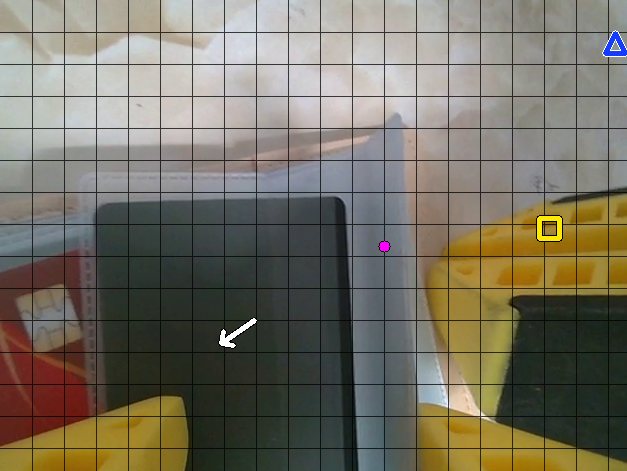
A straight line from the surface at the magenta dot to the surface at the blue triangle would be 16.6 centimeters long.
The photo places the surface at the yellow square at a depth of 13.5 centimeters.
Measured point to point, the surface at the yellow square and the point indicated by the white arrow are 9.4 centimeters apart.
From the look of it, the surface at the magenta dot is 13.4 centimeters from the camera.
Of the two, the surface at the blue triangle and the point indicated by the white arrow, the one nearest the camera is the point indicated by the white arrow.
